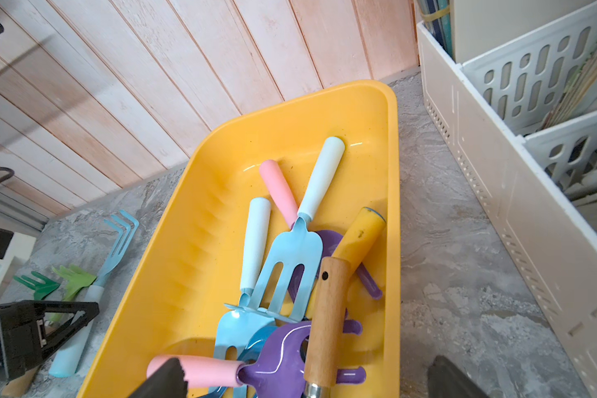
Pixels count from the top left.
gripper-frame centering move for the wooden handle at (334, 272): 0.7 inches to the right / 1.5 inches down.
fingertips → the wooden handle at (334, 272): 4.4 inches.
